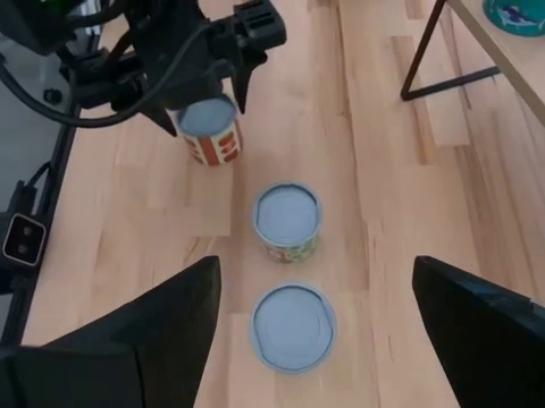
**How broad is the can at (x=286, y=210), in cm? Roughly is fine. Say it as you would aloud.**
six centimetres

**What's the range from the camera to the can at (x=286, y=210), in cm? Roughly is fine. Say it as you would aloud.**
thirty-four centimetres

